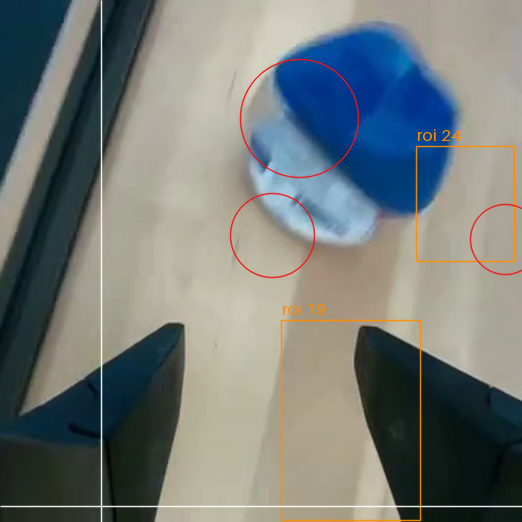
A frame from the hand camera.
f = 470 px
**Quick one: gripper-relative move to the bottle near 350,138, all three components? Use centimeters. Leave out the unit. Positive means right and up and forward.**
[2.9, 4.2, 6.1]

